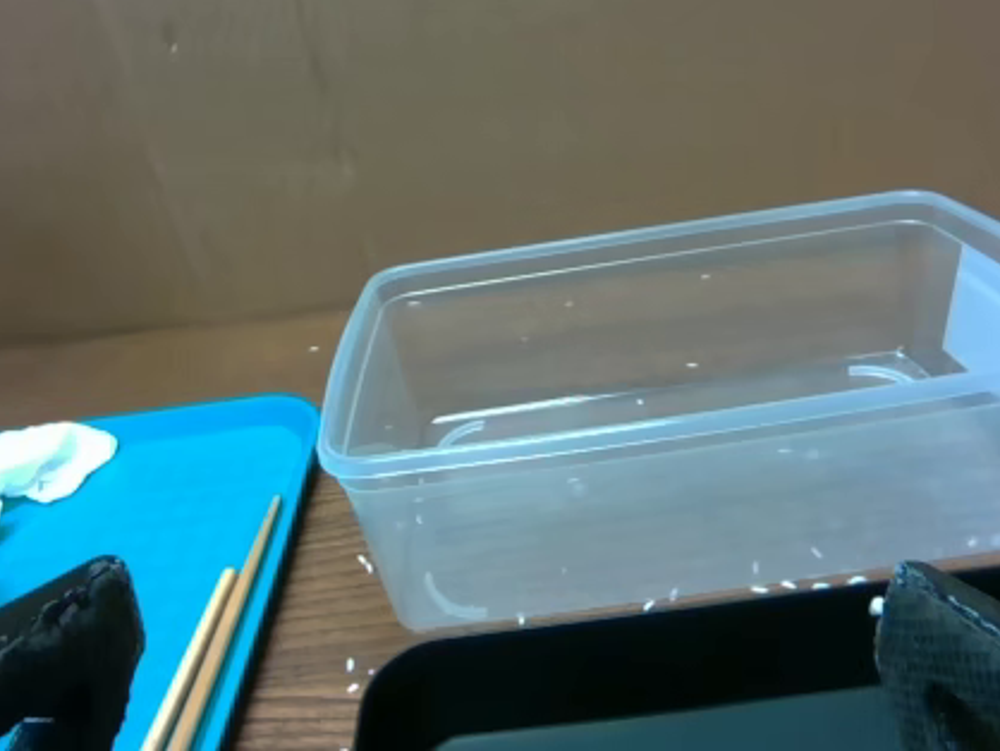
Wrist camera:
Ignoring sideways offset, the wooden chopstick @ 211,663 is ahead of the fingertips along the gripper's pointing direction by 16 cm.
In the photo, the wooden chopstick @ 211,663 is found to the left of the gripper.
Aligning the fingers with the wooden chopstick @ 211,663, as seen in the wrist camera, takes a vertical move of 19 cm down.
